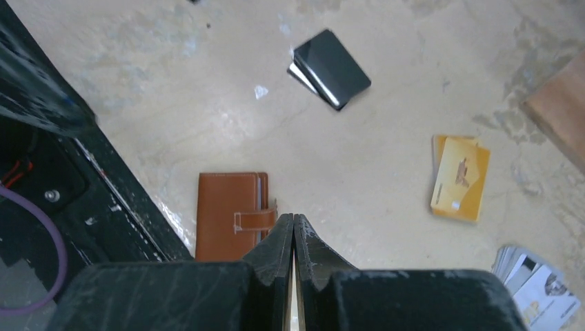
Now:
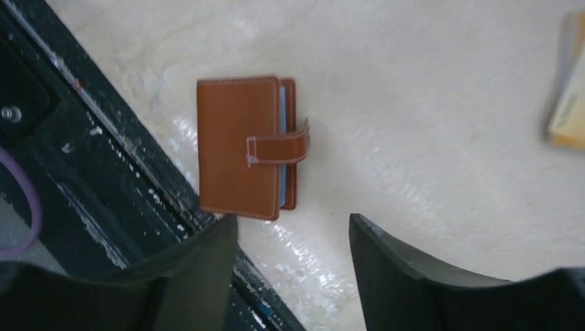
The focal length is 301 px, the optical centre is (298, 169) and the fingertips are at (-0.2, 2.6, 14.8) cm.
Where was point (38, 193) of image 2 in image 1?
[67, 254]
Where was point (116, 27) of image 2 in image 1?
[141, 135]
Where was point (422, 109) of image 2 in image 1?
[352, 192]
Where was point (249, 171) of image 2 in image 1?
[235, 237]
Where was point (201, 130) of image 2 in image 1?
[200, 208]
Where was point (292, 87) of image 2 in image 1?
[265, 178]
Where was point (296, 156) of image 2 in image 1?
[268, 225]
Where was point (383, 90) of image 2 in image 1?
[327, 180]
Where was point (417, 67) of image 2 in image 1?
[347, 166]
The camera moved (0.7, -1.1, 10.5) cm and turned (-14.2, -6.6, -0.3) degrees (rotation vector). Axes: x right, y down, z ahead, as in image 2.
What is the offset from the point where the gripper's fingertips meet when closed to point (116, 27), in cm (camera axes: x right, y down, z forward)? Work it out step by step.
Same point in image 1: (141, 135)
Lens distortion: small
Corrected for the turn = (141, 135) rotated by (14.2, 6.6, 0.3) degrees = (175, 59)
Parallax in x = 175 - 116 = 59 px
Pixels from centre = 175 - 298 = -123 px
Depth = (focal length × move right - pixels from centre × move ahead) / parallax = (301 × 0.7 - (-123) × 10.5) / 59 = (210.7 - (-1291.5)) / 59 = 1502.2 / 59 = 25.5 cm
Right of the camera ≈ -15.6 cm
Down from the camera ≈ -12.2 cm
From the fingertips = (right, down, depth) - fingertips = (-15.6, -12.2, 25.5) - (-0.2, 2.6, 14.8) = (-15.4, -14.8, 10.7) cm
Between the fingers? no
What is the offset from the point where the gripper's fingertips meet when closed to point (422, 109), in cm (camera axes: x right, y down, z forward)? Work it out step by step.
Same point in image 1: (352, 192)
Lens distortion: small
Corrected for the turn = (352, 192) rotated by (14.2, 6.6, 0.3) degrees = (390, 117)
Parallax in x = 390 - 422 = -32 px
Pixels from centre = 390 - 298 = 92 px
Depth = (focal length × move right - pixels from centre × move ahead) / parallax = (301 × 0.7 - 92 × 10.5) / (-32) = (210.7 - 966) / (-32) = -755.3 / (-32) = 23.6 cm
Right of the camera = (x - centre x) × depth / focal length = (422 - 298) × 23.6 / 301 = 9.7 cm
Down from the camera = (y - centre y) × depth / focal length = (109 - 169) × 23.6 / 301 = -4.7 cm
From the fingertips = (right, down, depth) - fingertips = (9.7, -4.7, 23.6) - (-0.2, 2.6, 14.8) = (9.9, -7.3, 8.8) cm
Between the fingers? no
